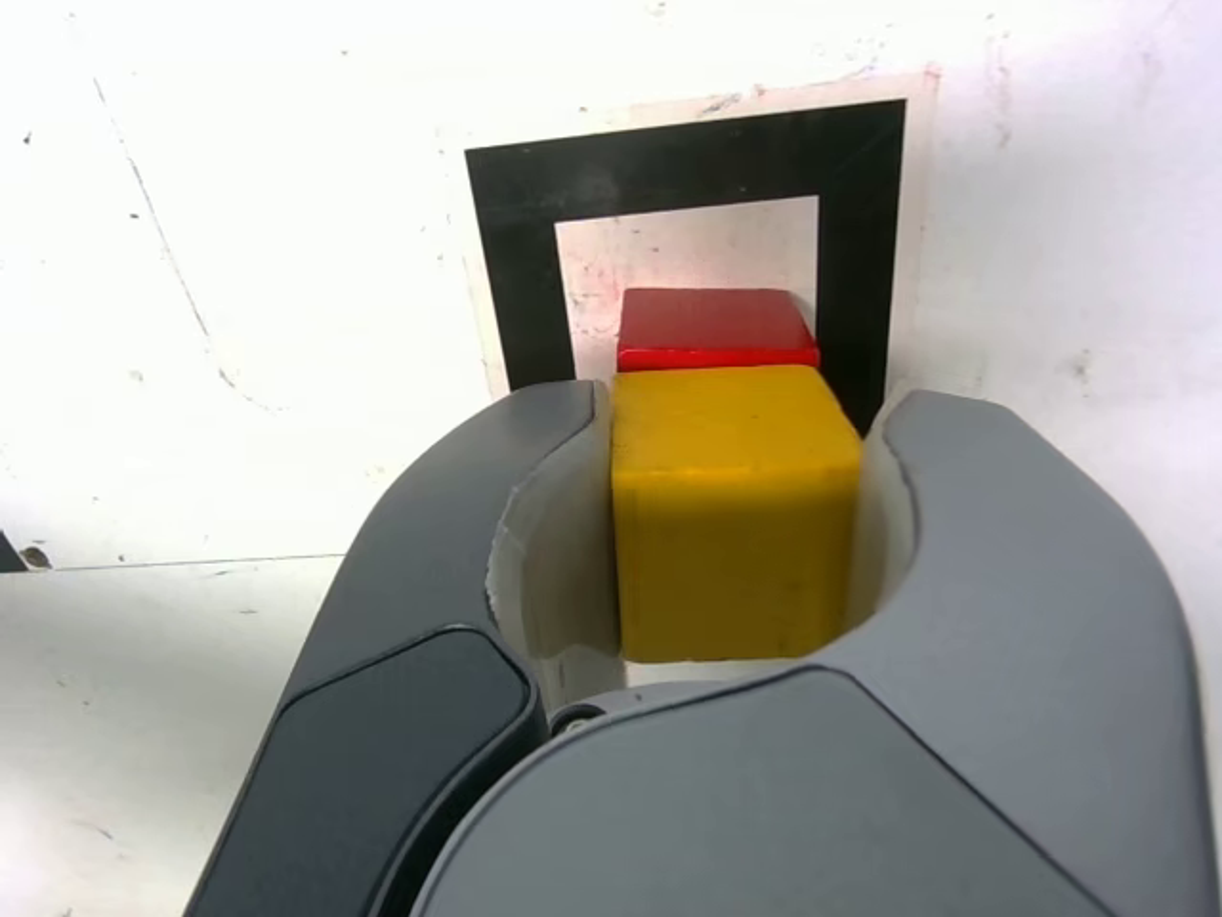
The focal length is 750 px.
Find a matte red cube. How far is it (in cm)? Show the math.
Pixel: (673, 329)
Edge pixels: (621, 330), (806, 330)
Size in the image = 806 - 621 = 185 px
Actual size ~ 3.9 cm
Distance from the camera = focal length * actual size / size in the image = 750 * 3.9 / 185 = 15.8 cm
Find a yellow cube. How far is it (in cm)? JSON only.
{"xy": [736, 463], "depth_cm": 11.4}
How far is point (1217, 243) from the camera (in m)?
0.17
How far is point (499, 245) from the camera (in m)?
0.18
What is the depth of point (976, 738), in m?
0.06
